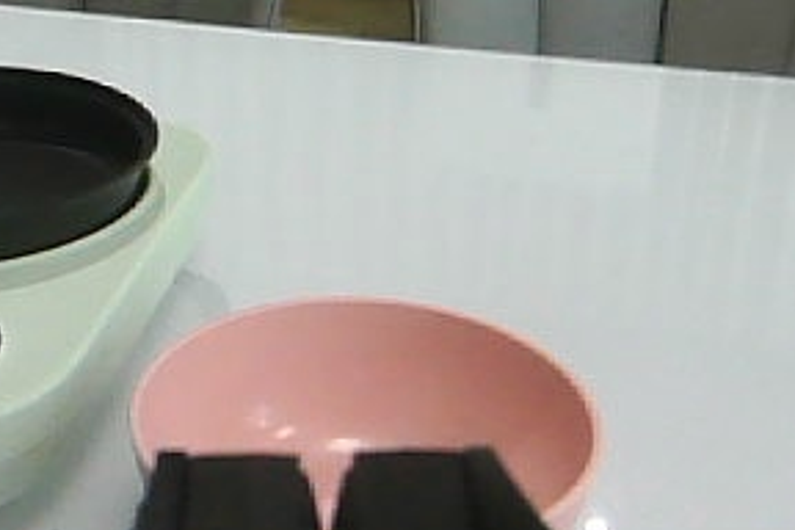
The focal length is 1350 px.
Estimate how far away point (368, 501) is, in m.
0.111
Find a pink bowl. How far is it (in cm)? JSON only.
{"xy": [324, 382], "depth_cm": 43.7}
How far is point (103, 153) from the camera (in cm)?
55.6
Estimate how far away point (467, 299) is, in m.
0.571
